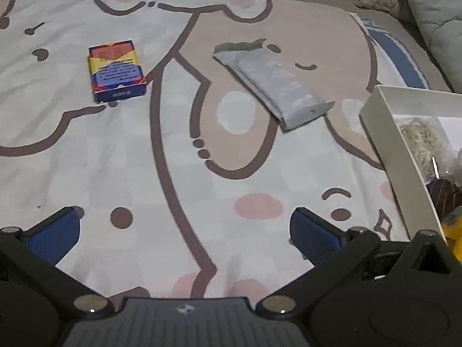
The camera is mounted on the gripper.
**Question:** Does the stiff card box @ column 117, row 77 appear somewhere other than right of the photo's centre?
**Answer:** Yes

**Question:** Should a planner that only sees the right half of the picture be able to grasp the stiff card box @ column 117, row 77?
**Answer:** No

